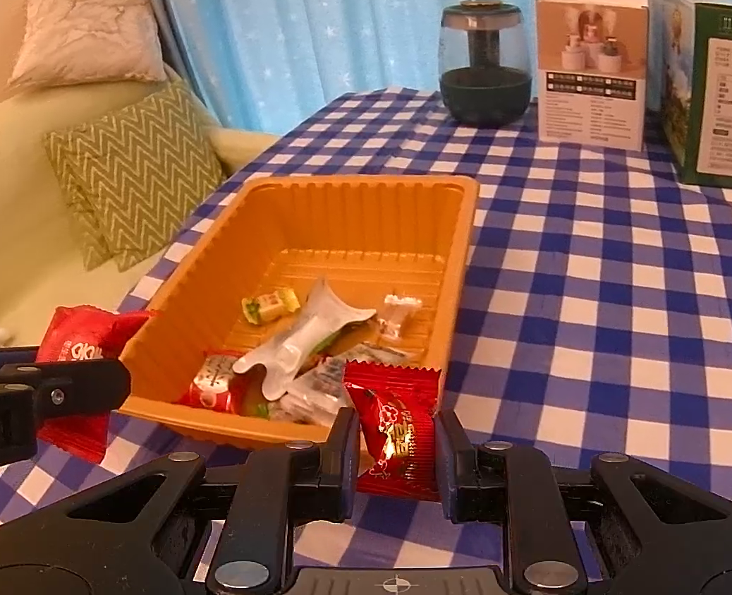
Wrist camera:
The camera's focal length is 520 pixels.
Q: Is point <228, 377> farther from the camera than point <702, 218>, or is it the other way around?
A. point <702, 218>
B. point <228, 377>
A: A
Q: Estimate the real-world distance between point <238, 28> and point <548, 147>.
A. 503 mm
B. 1008 mm
A: B
Q: Point <238, 28> and point <548, 147>: which is further from the camera?
A. point <238, 28>
B. point <548, 147>
A: A
Q: Determine the distance from point <228, 377> to point <195, 73>.
A. 1359 mm
B. 842 mm
A: A
Q: What's the depth of point <611, 569> in this frame?
A. 67 mm
B. 14 mm
C. 31 mm
A: A
Q: distance from camera to point <434, 257>?
A. 251 mm
B. 459 mm
A: B
